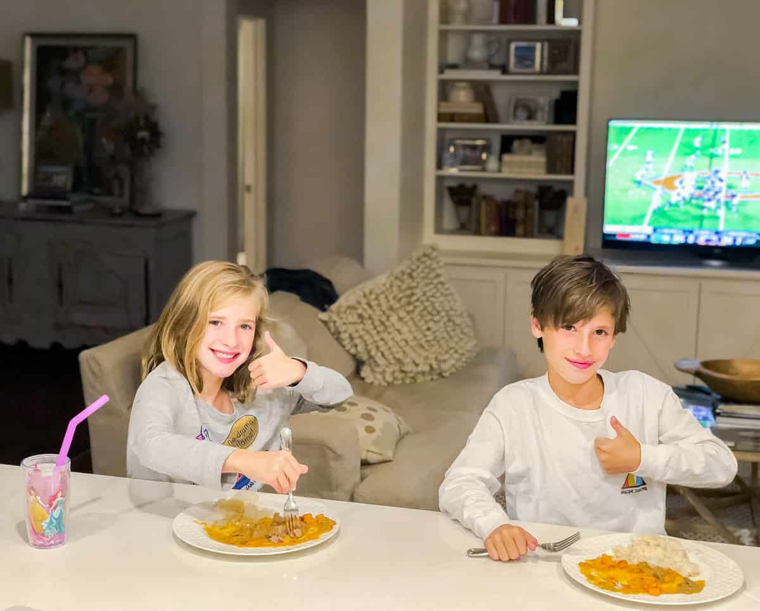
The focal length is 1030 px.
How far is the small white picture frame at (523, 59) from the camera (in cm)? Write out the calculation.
Endpoints: (508, 57), (542, 57)
Real size ≈ 17.4 cm
Apparent size = 542 − 508 = 34 px
Distance = focal length × real size ÷ apparent size = 1030 × 17.4 ÷ 34 = 527.1 cm
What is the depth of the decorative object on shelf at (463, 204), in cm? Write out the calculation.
Endpoints: (463, 183), (458, 230)
Real size ≈ 25.6 cm
Apparent size = √((463 − 458)² + (230 − 183)²) = 47 px
Distance = focal length × real size ÷ apparent size = 1030 × 25.6 ÷ 47 = 561.0 cm
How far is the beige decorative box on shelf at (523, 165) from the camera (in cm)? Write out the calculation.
Endpoints: (500, 163), (546, 164)
Real size ≈ 23.4 cm
Apparent size = √((546 − 500)² + (164 − 163)²) = 46 px
Distance = focal length × real size ÷ apparent size = 1030 × 23.4 ÷ 46 = 524.0 cm
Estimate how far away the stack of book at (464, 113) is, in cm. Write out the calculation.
Endpoints: (437, 111), (484, 112)
Real size ≈ 24.3 cm
Apparent size = √((484 − 437)² + (112 − 111)²) = 47 px
Distance = focal length × real size ÷ apparent size = 1030 × 24.3 ÷ 47 = 532.5 cm
